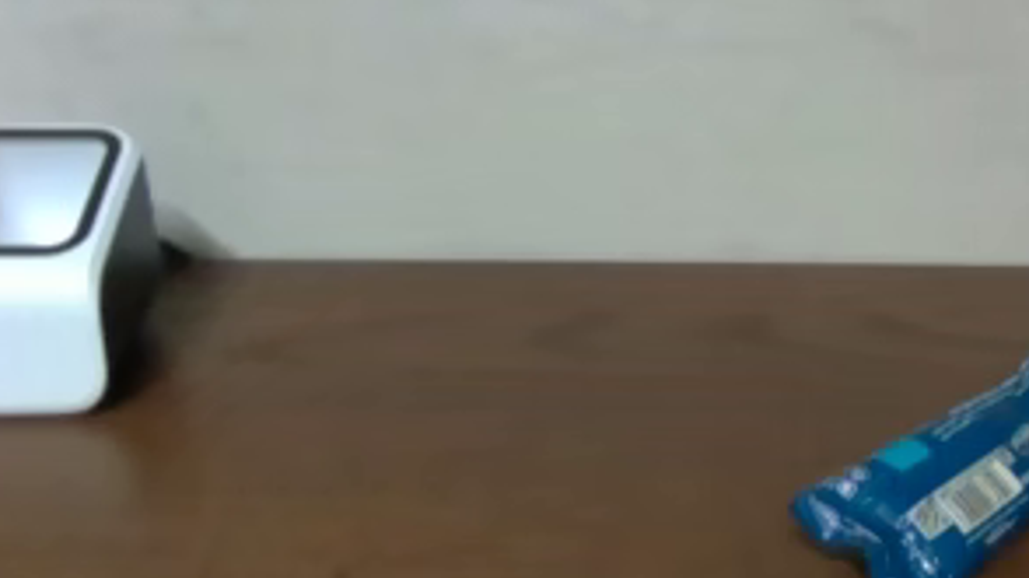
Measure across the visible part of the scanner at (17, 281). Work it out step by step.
Physical size ≈ 12.3 cm
Endpoints: (17, 131), (17, 415)
Apparent size = 415 − 131 = 284 px
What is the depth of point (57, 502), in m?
0.415
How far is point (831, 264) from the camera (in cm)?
62.5
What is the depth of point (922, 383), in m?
0.511
